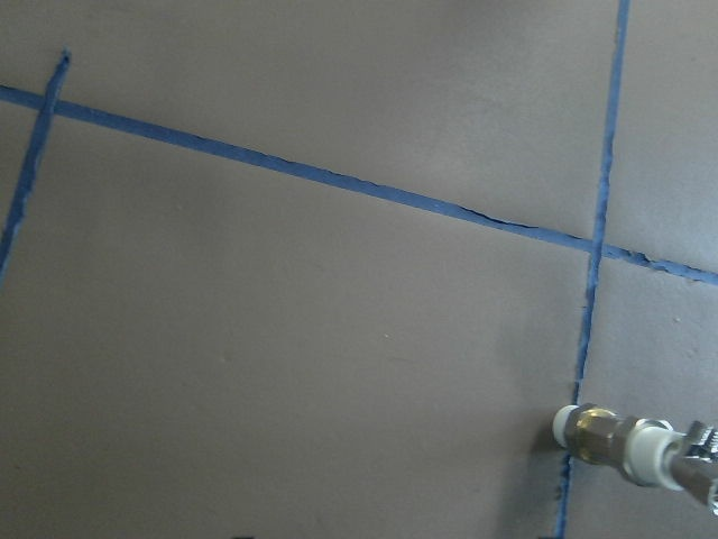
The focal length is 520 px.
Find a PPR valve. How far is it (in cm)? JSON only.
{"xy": [654, 455], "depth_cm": 29.5}
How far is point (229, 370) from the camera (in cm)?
34.1
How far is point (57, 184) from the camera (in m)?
0.329
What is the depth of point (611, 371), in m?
0.404
